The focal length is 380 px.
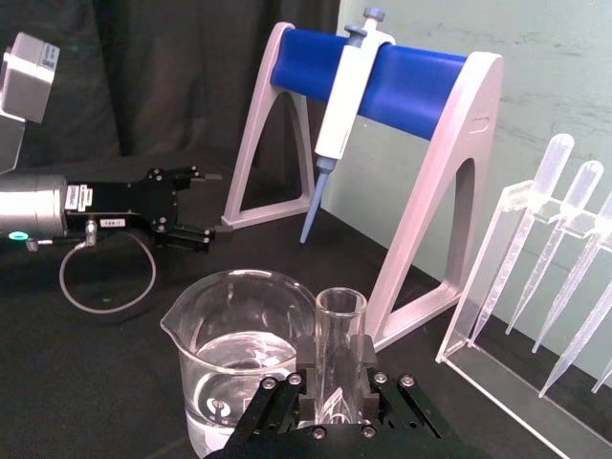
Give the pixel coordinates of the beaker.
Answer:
(230, 325)

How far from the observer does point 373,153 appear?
901mm

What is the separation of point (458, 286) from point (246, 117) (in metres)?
0.621

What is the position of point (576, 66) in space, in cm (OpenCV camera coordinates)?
(40.5, -24.5, 55.9)

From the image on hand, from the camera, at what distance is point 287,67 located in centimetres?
45.9

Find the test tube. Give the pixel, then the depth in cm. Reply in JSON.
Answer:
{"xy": [340, 319], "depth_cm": 12.7}

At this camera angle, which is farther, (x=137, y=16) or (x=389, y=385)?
(x=137, y=16)

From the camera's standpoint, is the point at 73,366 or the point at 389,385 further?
the point at 73,366

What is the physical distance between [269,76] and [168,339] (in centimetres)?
33.7

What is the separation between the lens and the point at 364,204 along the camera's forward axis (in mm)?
981

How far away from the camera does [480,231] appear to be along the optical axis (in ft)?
2.526

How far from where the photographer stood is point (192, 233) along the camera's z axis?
0.372 m

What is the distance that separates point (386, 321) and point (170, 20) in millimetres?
665

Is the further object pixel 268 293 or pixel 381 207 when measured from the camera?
pixel 381 207

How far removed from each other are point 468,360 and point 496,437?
0.076m

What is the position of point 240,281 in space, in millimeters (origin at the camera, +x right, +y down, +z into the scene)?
(-47, 37, 273)

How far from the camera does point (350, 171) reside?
0.982 metres

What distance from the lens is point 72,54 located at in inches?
24.44

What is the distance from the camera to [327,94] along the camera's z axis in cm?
40.7
